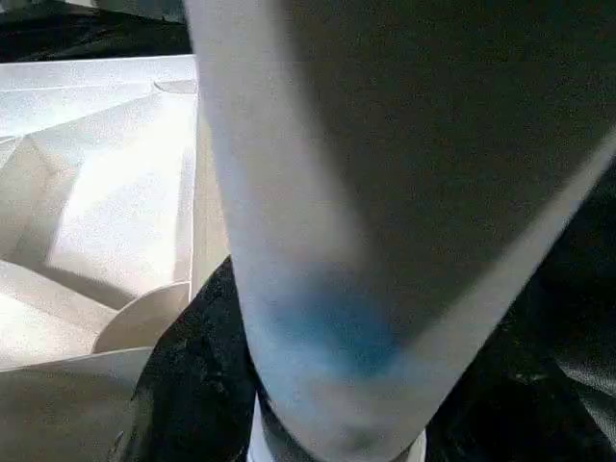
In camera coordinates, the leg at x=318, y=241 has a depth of 47 mm.
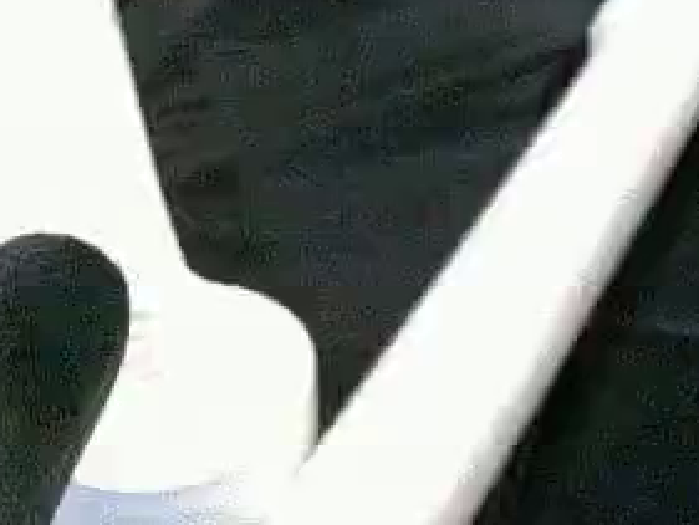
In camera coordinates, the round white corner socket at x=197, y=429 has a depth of 185 mm.
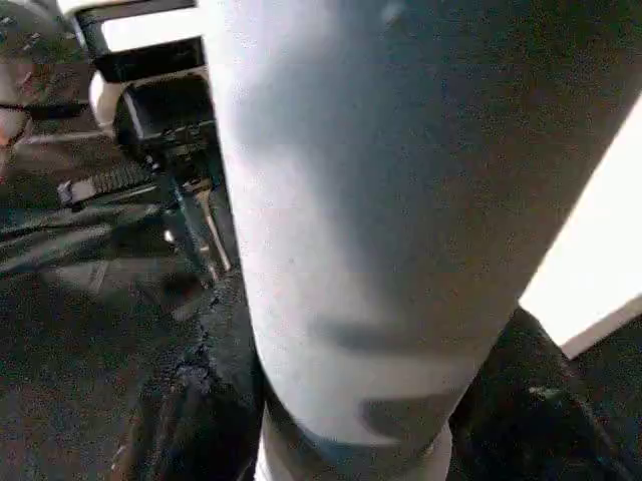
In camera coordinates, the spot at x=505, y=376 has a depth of 67 mm.
